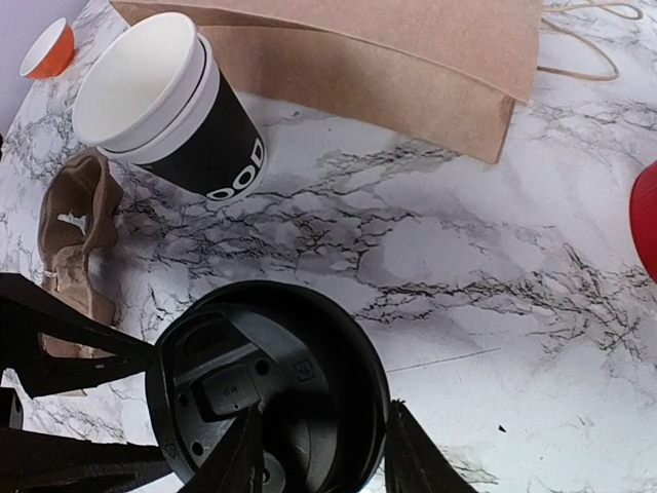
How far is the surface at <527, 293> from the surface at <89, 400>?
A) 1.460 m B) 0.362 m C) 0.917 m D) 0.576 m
B
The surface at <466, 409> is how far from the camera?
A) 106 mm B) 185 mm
B
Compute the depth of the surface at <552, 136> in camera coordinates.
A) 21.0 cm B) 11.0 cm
A
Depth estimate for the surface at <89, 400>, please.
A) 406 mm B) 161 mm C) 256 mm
C
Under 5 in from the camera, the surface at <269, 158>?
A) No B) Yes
A
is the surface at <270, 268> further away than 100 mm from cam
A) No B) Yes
B
